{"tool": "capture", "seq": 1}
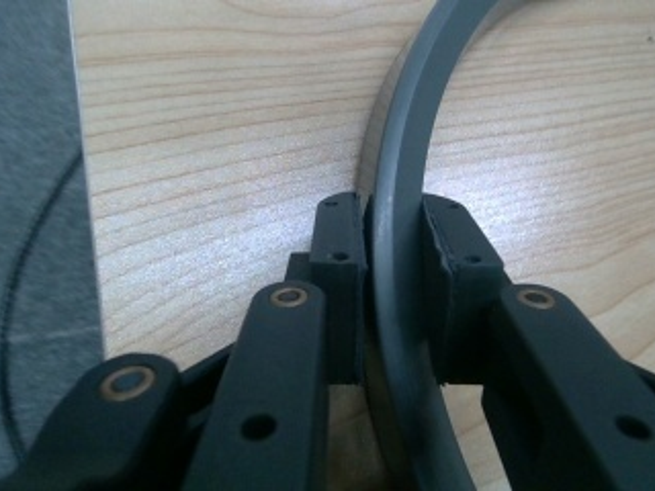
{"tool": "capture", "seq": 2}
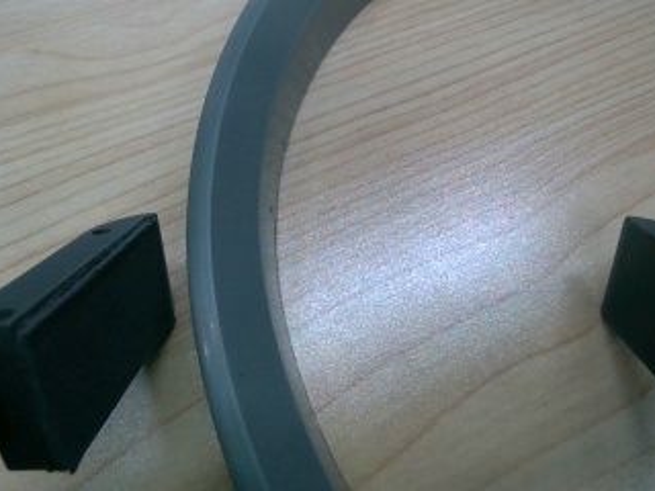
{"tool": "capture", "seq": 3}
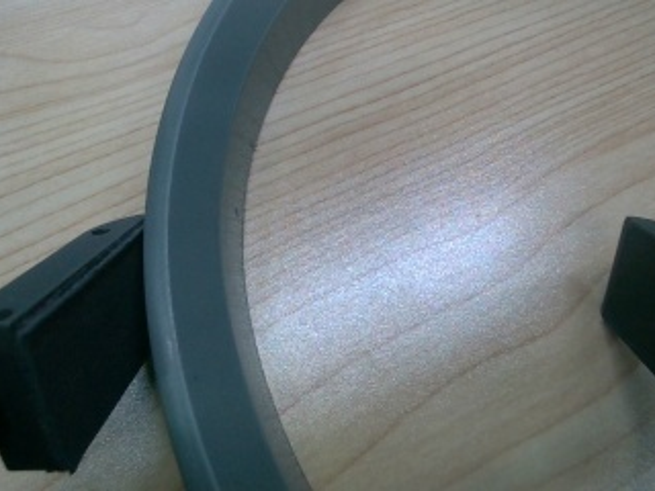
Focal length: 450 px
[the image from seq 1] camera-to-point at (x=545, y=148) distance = 12.9 cm
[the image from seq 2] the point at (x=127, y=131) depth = 11.7 cm
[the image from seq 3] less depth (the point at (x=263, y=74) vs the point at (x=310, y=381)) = the point at (x=310, y=381)
